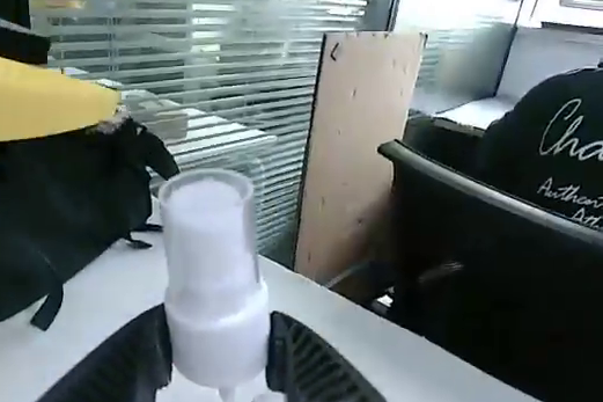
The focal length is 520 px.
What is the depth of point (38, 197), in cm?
59.7
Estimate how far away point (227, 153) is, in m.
1.031
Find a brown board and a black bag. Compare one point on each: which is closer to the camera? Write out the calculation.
Brown board: pixel (360, 144), depth ≈ 123.2 cm
Black bag: pixel (1, 225), depth ≈ 54.4 cm
Comparison: 54.4 < 123.2
Answer: black bag
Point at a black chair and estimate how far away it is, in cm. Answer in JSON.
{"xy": [477, 284], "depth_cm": 60.9}
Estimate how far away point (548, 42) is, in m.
1.658
